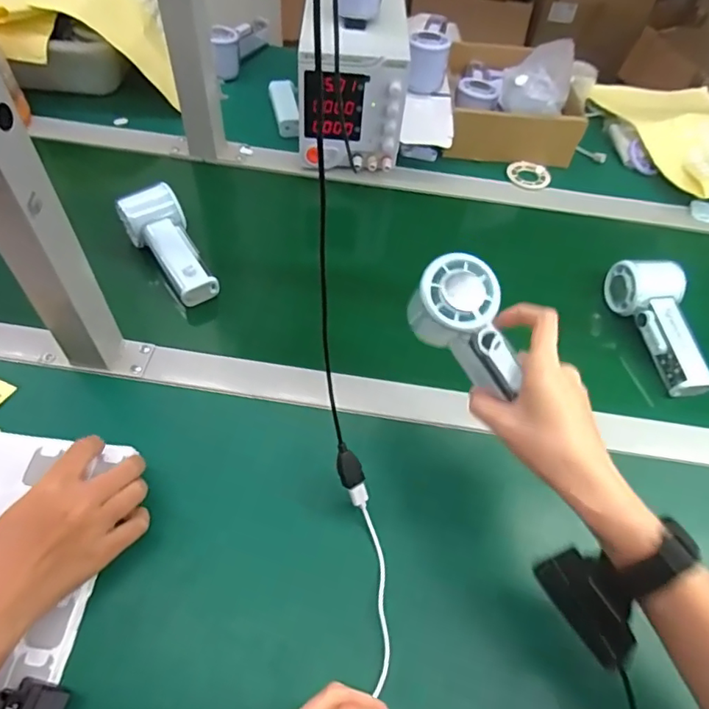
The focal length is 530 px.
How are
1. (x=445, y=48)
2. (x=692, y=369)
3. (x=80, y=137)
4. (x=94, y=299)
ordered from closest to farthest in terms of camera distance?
(x=94, y=299) → (x=692, y=369) → (x=445, y=48) → (x=80, y=137)

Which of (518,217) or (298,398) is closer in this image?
(298,398)

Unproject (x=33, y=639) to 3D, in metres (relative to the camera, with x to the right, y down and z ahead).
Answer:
(-0.225, 0.199, 0.374)

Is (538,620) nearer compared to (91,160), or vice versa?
(538,620)

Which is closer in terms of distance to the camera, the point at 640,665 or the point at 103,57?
the point at 640,665

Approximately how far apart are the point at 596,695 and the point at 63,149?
878 mm

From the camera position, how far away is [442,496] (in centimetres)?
59.7

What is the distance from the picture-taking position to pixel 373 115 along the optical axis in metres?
0.649

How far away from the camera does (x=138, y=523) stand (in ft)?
1.301

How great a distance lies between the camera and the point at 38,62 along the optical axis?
0.708m

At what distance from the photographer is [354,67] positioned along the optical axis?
0.603 m

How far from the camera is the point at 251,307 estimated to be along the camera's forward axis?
0.937 metres

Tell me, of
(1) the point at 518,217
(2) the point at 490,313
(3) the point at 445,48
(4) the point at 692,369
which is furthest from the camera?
(1) the point at 518,217

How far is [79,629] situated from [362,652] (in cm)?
20.1

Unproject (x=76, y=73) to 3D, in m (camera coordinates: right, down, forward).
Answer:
(-0.389, -0.393, 0.748)

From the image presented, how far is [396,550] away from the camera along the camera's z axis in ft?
1.940

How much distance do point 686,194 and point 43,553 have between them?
33.01 inches

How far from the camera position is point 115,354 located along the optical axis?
1.627 ft

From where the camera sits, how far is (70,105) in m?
0.791

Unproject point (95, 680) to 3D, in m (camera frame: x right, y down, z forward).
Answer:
(-0.178, 0.224, 0.367)

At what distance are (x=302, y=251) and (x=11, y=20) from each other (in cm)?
46.2

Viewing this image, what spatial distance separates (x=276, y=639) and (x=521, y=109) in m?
0.660

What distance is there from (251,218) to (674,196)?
23.96 inches
